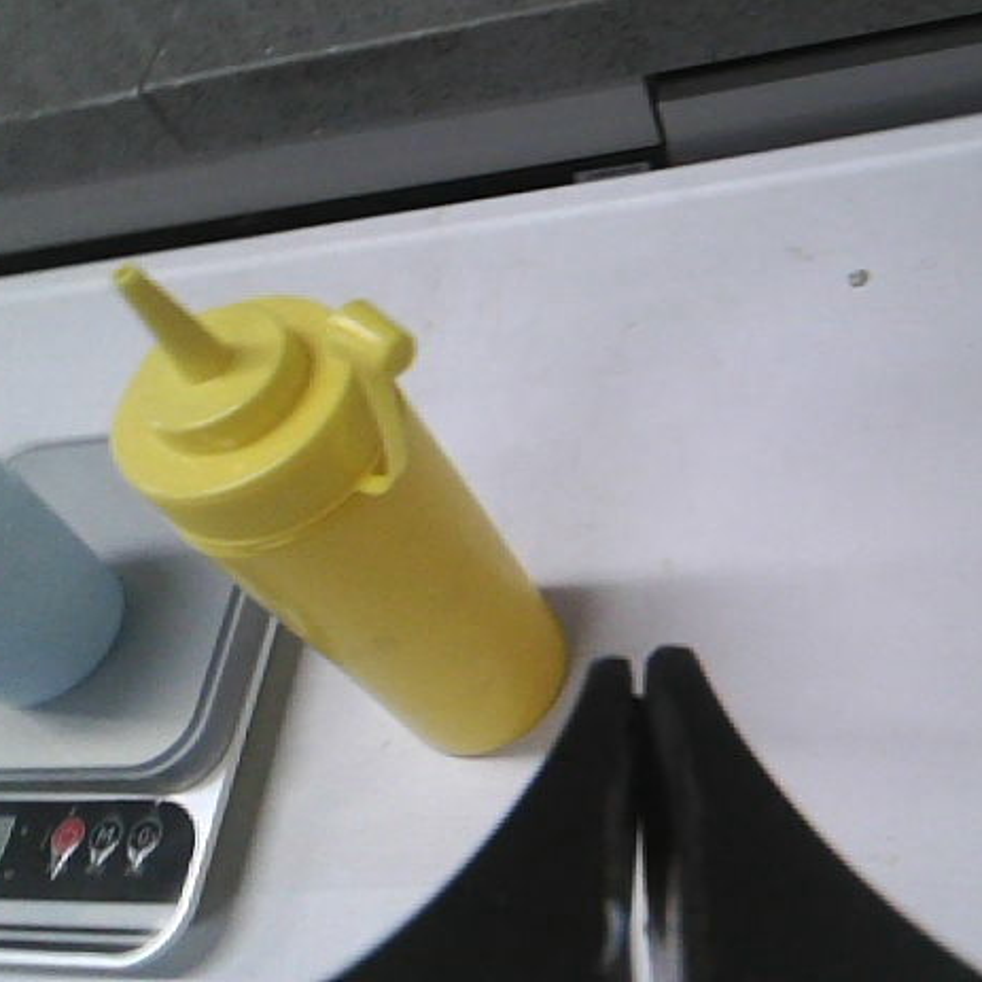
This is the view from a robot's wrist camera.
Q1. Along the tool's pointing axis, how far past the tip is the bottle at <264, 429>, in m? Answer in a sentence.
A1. The remaining forward travel before the fingers are even with the bottle at <264, 429> is 0.110 meters.

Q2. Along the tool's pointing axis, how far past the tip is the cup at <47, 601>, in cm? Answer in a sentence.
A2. The approach depth from the fingertips to the cup at <47, 601> is about 18.9 centimeters.

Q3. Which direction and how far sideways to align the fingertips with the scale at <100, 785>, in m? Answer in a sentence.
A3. The horizontal offset in the image from the tool tip to the scale at <100, 785> is 0.178 meters left.

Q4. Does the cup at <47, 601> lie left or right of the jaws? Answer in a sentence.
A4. Aligning the TCP with the cup at <47, 601> requires a shift to the left.

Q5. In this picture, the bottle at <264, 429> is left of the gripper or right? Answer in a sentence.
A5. To center on the bottle at <264, 429>, the arm must translate left.

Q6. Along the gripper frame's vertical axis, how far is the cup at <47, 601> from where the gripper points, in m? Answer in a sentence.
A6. The up/down move of the end effector in its own frame that lines it up with the cup at <47, 601> is 0.088 meters down.

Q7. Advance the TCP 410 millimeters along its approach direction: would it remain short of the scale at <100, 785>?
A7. No

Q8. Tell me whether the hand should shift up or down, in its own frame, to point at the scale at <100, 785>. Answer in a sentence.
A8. In gripper coordinates, the vertical direction toward the scale at <100, 785> is down.

